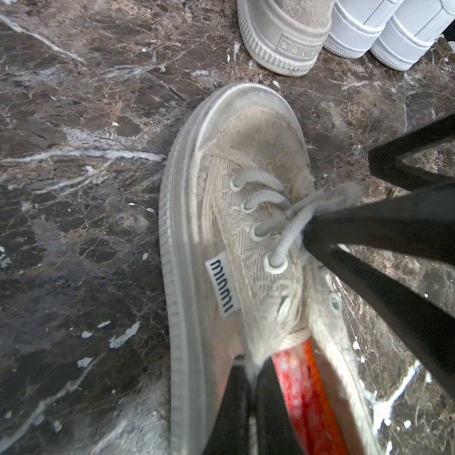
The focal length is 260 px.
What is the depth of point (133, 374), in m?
0.14
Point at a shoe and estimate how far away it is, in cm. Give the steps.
Location: (284, 27)
Endpoints: (242, 38), (326, 38)
Apparent span = 326 - 242 = 84 px
Actual span: about 7.6 cm
Distance = focal length * actual span / apparent span = 260 * 7.6 / 84 = 23.5 cm
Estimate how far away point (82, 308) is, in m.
0.14
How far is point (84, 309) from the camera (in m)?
0.14
